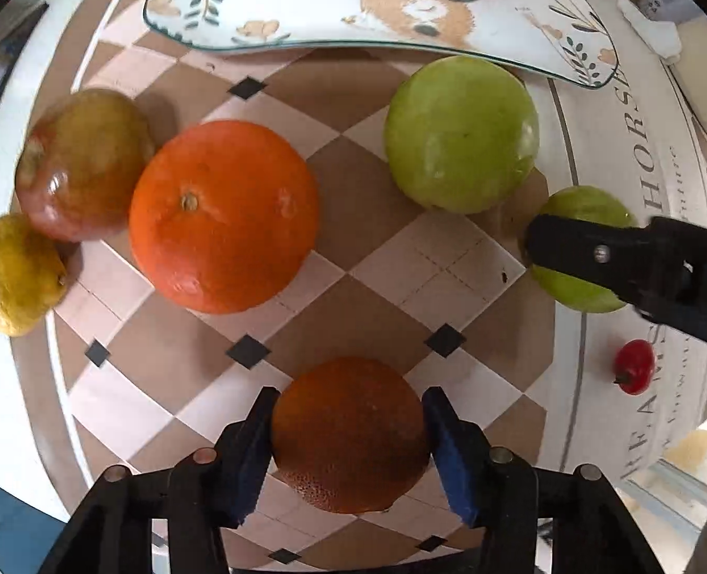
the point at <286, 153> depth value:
87 millimeters.
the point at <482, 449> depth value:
75 millimeters.
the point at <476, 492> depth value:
61 millimeters.
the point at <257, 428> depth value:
88 millimeters.
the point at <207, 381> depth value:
122 millimeters.
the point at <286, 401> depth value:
96 millimeters.
